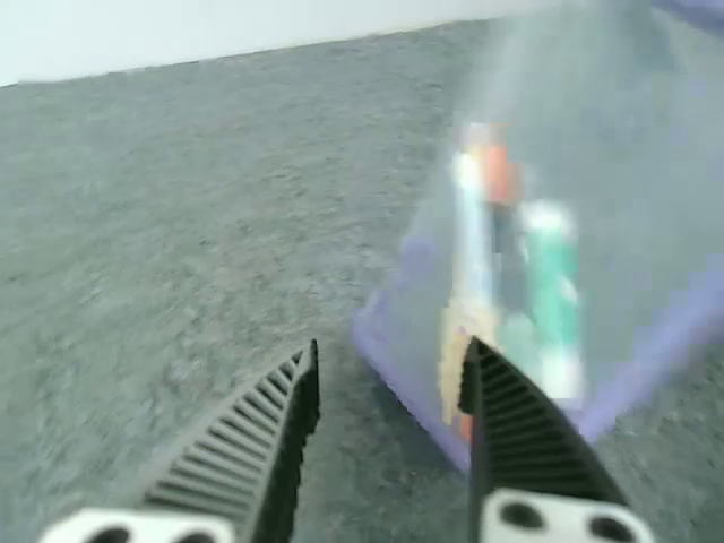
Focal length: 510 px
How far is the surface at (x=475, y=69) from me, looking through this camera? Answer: 47.8 centimeters
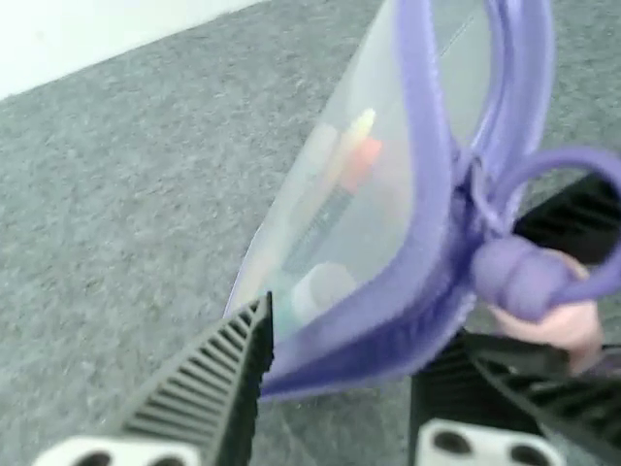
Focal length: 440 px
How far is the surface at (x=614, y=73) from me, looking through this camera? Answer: 37.4 centimeters
